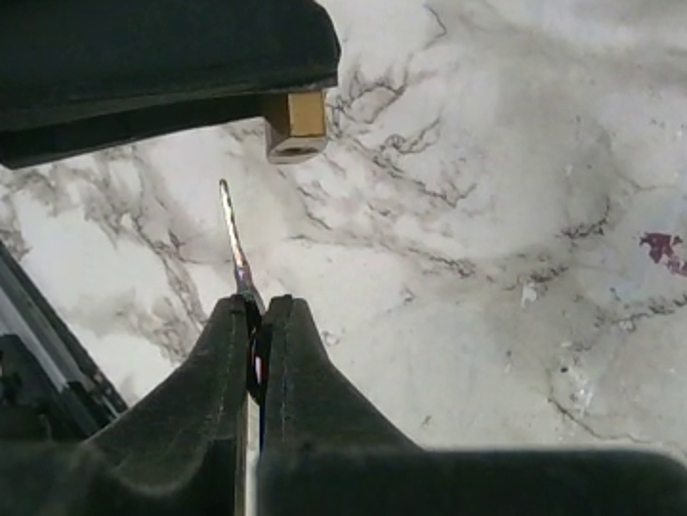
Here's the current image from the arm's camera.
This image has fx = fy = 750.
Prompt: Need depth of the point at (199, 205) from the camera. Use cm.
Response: about 39.7 cm

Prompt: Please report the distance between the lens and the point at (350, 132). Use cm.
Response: about 32.6 cm

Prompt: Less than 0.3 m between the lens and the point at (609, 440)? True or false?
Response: true

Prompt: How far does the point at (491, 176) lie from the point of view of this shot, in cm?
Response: about 27.6 cm

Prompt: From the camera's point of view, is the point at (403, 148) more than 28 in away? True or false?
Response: false

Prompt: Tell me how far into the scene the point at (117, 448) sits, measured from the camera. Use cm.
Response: about 7.5 cm

